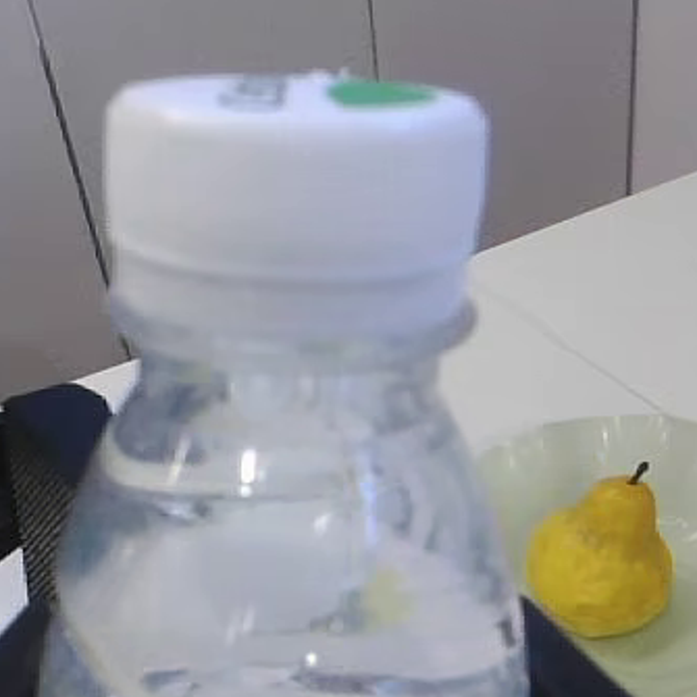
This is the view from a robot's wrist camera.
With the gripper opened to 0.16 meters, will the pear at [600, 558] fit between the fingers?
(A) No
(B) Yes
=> (B)
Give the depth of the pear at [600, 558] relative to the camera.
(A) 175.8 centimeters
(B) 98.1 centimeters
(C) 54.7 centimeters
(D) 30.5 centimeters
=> (C)
